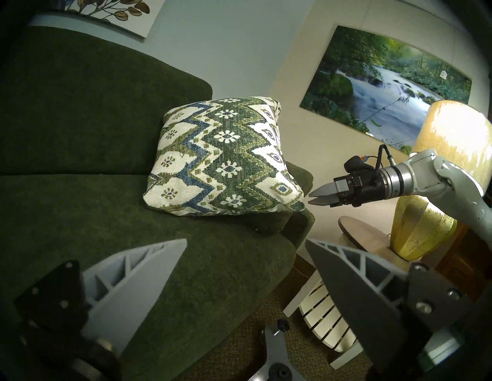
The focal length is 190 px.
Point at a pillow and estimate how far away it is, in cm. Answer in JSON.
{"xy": [219, 164], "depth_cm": 43.9}
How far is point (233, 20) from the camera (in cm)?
104.0
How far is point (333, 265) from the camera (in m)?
0.083
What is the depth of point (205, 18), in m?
0.918
